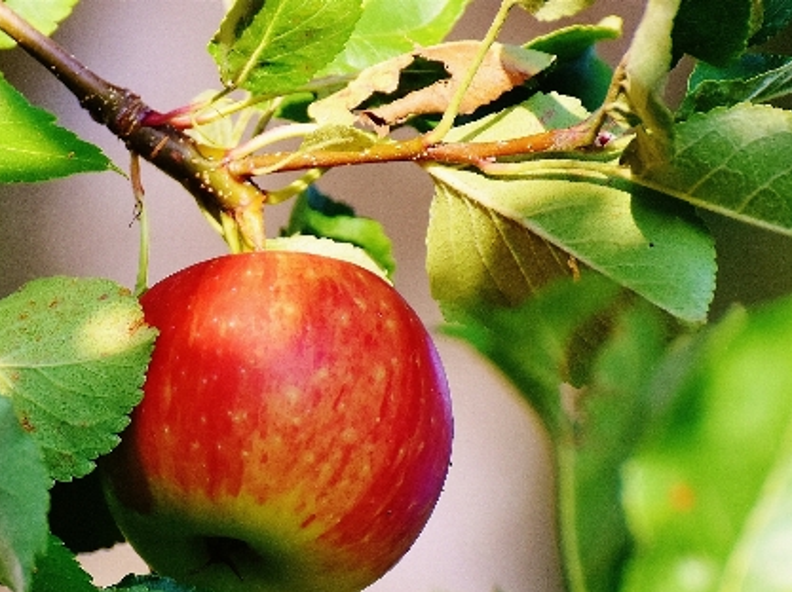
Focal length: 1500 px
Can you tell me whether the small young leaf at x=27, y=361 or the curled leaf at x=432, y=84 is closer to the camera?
small young leaf
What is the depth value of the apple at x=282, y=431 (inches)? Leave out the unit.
11.5
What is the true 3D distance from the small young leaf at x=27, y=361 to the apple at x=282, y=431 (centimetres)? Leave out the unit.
5.1
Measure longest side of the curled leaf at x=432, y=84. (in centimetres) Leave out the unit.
5.4
